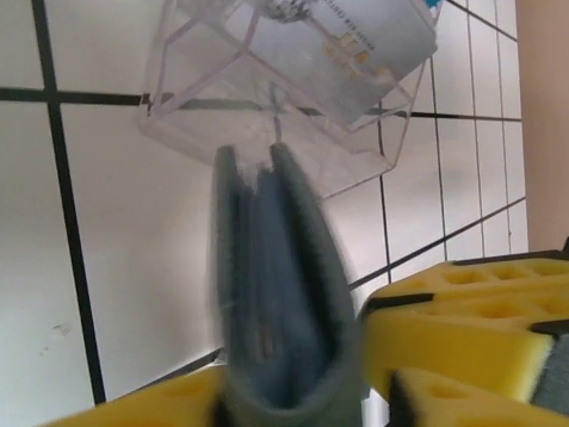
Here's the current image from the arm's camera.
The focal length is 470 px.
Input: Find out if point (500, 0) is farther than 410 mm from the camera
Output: yes
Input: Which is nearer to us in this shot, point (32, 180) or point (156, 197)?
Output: point (32, 180)
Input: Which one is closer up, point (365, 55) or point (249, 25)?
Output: point (249, 25)
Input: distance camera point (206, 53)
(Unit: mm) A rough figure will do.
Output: roughly 190 mm
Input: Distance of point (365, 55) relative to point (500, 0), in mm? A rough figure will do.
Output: roughly 431 mm
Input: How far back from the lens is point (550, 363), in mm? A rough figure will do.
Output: roughly 88 mm
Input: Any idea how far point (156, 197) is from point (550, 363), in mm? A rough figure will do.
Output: roughly 133 mm
